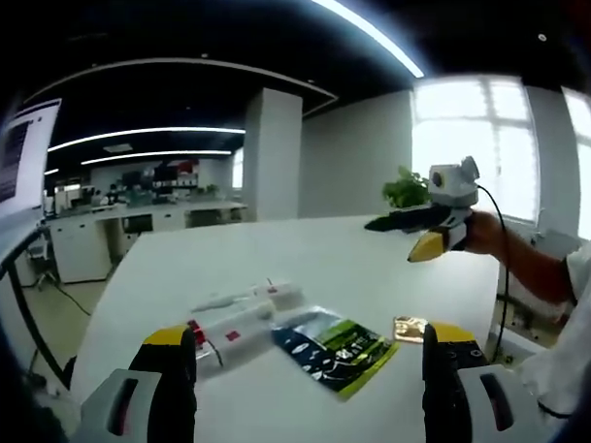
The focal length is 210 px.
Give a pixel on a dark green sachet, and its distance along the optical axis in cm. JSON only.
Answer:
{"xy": [333, 349], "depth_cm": 22.1}

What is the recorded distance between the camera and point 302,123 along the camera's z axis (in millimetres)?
4090

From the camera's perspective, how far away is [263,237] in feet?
2.722

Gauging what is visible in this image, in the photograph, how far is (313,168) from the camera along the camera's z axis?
3.851 m

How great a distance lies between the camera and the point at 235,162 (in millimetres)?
5067

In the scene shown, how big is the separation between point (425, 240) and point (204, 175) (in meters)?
5.333

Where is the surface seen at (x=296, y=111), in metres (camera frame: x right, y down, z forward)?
(-0.002, -1.785, 3.014)

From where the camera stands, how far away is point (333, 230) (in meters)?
1.019

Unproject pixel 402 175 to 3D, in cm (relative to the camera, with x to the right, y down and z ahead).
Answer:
(62.9, -28.0, 108.7)

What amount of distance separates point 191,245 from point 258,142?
2.485 m

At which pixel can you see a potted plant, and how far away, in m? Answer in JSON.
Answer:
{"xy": [405, 189], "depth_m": 1.007}

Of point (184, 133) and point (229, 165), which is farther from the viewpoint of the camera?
point (229, 165)

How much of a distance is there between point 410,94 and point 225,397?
127.01 inches

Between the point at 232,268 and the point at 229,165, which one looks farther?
the point at 229,165

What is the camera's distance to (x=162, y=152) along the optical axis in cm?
429.5

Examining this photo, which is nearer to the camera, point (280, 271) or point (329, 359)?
point (329, 359)

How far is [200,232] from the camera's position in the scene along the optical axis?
2.932 feet

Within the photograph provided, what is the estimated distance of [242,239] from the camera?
0.780 m

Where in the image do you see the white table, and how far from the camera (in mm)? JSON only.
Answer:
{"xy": [306, 257], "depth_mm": 597}

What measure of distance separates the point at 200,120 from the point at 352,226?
426.0 centimetres

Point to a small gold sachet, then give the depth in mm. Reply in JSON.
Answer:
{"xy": [410, 329], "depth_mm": 246}
